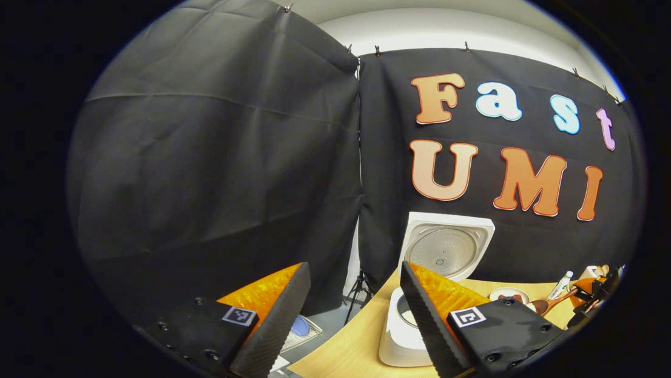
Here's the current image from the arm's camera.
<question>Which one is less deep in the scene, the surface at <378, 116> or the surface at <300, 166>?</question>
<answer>the surface at <300, 166></answer>
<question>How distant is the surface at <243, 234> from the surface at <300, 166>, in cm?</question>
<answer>33.5 cm</answer>
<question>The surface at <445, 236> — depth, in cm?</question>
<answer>40.9 cm</answer>
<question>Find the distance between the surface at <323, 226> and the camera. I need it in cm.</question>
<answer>87.2 cm</answer>
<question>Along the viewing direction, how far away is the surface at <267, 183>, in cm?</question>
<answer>58.2 cm</answer>
